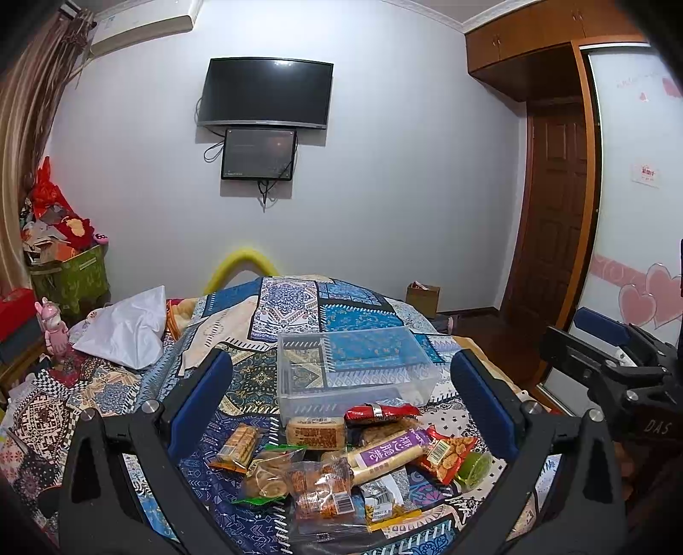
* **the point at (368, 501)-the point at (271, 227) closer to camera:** The point at (368, 501)
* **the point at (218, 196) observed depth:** 4 feet
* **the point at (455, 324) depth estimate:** 5 feet
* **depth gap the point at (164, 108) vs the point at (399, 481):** 3 feet
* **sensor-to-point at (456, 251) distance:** 6 feet
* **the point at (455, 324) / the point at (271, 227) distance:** 4 feet
